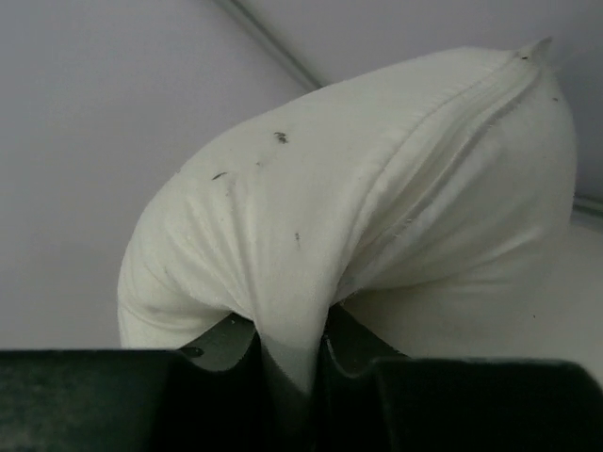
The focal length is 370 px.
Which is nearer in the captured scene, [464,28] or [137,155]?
[464,28]

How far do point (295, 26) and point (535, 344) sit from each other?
52.8 cm

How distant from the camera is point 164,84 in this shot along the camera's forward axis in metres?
0.61

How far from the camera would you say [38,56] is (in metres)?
0.54

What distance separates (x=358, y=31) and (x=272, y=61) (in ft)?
0.83

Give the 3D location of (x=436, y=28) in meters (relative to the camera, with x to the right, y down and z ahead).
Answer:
(0.138, -0.203, 0.357)

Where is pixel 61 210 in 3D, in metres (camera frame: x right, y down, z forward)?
(-0.406, -0.037, 0.620)

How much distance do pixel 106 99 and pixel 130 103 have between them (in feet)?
0.12

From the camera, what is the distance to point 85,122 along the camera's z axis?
1.941 ft

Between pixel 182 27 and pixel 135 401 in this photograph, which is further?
pixel 182 27

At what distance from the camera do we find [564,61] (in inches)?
11.43

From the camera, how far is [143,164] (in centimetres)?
64.4

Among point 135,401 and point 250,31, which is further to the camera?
point 250,31

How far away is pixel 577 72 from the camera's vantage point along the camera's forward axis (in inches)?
11.52

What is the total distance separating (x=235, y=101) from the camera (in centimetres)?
66.6

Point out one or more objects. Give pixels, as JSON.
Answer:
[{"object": "pillow", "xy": [396, 217]}]

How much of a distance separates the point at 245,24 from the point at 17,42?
0.34 m

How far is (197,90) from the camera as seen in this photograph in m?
0.64
